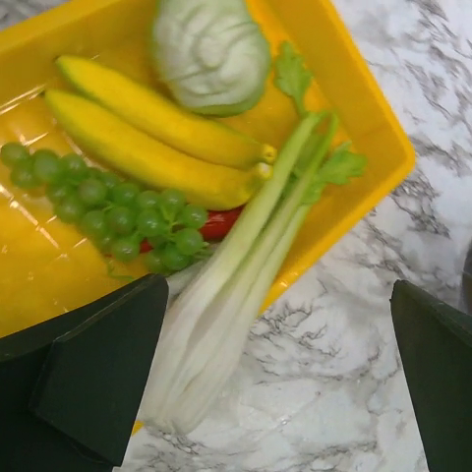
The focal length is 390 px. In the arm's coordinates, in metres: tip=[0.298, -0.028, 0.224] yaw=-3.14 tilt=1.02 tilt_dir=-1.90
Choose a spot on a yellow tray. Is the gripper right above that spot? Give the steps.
Yellow tray: pixel (36, 269)
Spot straight below the gripper: (196, 278)
Gap right in the image ≈ -0.099 m
Gap up in the image ≈ 0.006 m
Image right, in the arm's axes = (cos(yaw), sin(yaw)) = (cos(-3.14), sin(-3.14)) = (-1.000, -0.002)
Image up, in the arm's axes = (-sin(yaw), cos(yaw)) = (0.002, -1.000)
Move = gap right × image right + gap up × image up = -0.099 × (-1.000, -0.002) + 0.006 × (0.002, -1.000) = (0.099, -0.006) m
Target = tip + move = (0.298, -0.028) + (0.099, -0.006) = (0.397, -0.034) m
Distance to move = √(0.099² + (-0.006)²) = 0.099 m
Lined up (within 0.02 m)? 0.099 ≥ 0.02, so no
